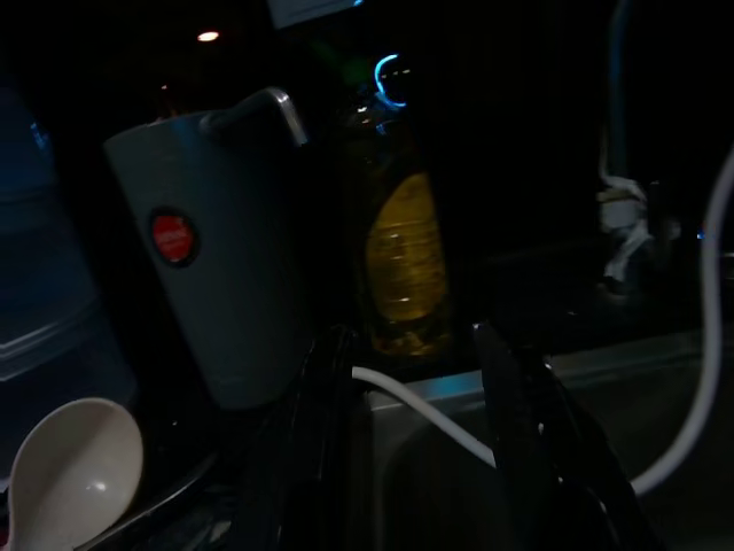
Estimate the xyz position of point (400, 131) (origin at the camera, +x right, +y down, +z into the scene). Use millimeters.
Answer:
(24, -116, 377)

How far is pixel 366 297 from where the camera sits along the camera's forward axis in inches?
17.13

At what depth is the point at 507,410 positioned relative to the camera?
0.276 ft

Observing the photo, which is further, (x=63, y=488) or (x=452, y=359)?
(x=452, y=359)

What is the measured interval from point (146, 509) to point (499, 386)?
24.2 centimetres

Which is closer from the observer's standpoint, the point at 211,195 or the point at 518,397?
the point at 518,397

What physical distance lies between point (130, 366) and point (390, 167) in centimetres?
32.4

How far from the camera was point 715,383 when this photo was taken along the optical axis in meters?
0.359

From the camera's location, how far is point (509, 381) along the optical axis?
86 millimetres

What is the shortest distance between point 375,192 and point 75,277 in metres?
0.279

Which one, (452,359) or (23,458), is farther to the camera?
(452,359)

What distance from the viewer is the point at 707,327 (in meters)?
0.366

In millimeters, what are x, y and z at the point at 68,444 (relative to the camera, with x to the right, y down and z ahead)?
(-179, 100, 272)

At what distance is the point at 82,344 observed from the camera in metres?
0.370

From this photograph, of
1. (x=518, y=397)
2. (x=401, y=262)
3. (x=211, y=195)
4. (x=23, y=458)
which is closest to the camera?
(x=518, y=397)

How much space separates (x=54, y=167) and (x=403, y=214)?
0.309 metres

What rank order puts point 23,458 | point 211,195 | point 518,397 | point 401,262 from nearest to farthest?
point 518,397 < point 23,458 < point 211,195 < point 401,262

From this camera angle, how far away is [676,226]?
364 mm

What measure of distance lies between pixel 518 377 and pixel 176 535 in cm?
23.4

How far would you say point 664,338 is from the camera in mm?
388

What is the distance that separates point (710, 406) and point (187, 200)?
1.440 feet

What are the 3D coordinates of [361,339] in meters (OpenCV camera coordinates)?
(-0.010, 0.064, 0.460)

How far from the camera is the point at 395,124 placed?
37.4cm
